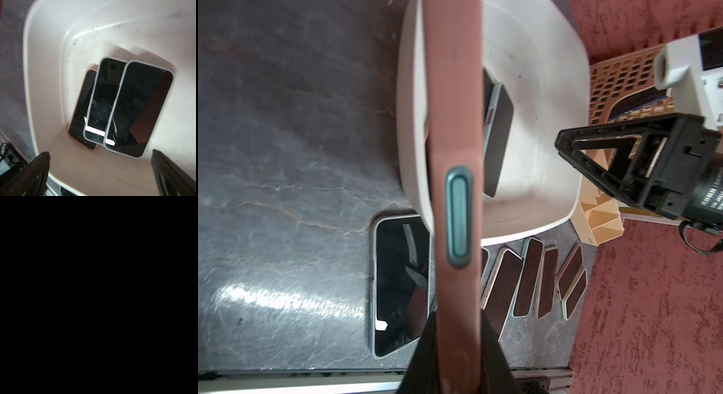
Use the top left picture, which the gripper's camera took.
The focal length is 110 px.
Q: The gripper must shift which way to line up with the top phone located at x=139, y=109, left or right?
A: right
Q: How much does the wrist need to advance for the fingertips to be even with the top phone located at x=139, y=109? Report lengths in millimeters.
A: 95
